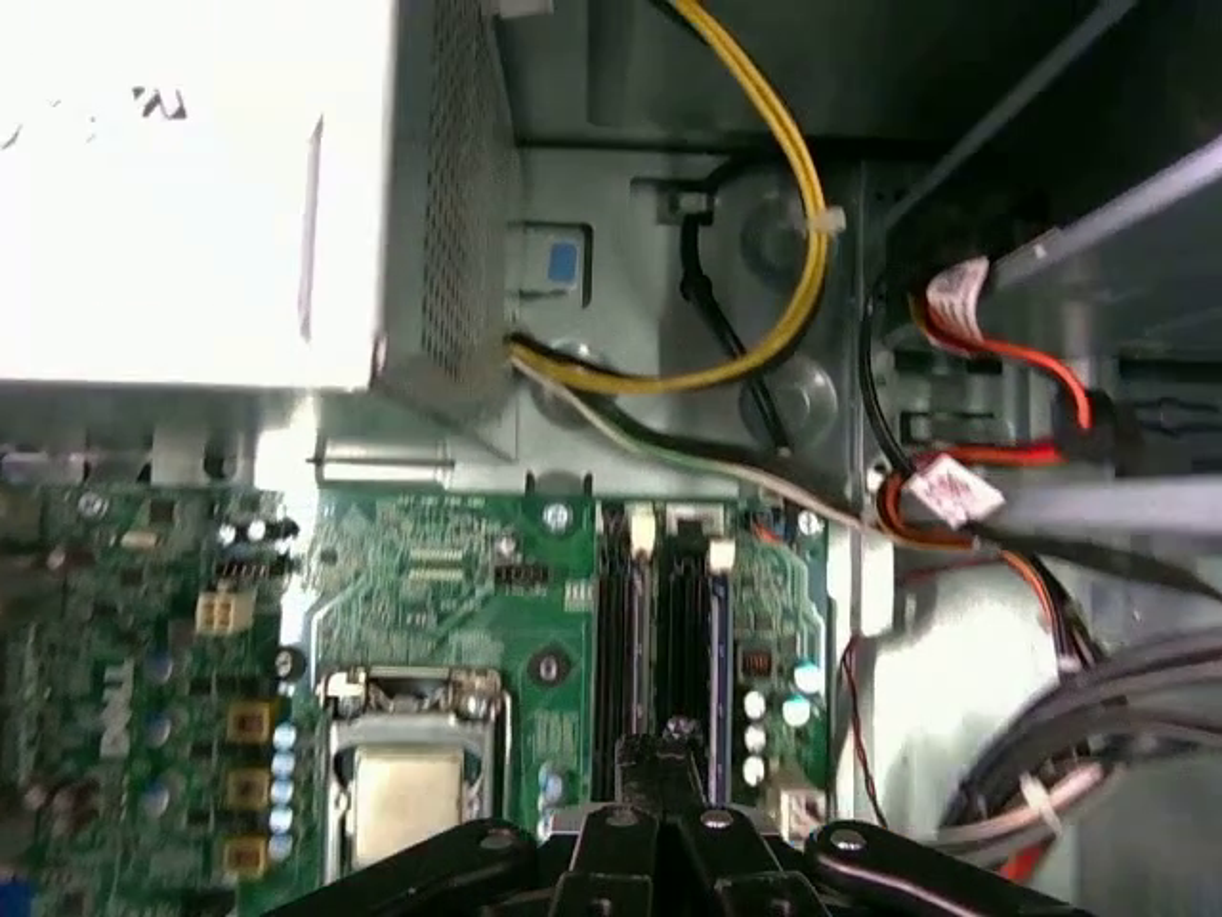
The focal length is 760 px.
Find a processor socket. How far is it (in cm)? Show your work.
Location: (417, 736)
Opposite edges: (329, 774), (508, 770)
Apparent size = √((508 - 329)² + (774 - 770)²) = 179 px
Real size ≈ 4.9 cm
Depth = focal length · real size / apparent size = 760 · 4.9 / 179 = 20.8 cm
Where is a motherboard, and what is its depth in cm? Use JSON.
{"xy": [264, 688], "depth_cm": 21.4}
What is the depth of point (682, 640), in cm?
21.1
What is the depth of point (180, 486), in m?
0.217
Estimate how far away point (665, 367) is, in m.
0.233
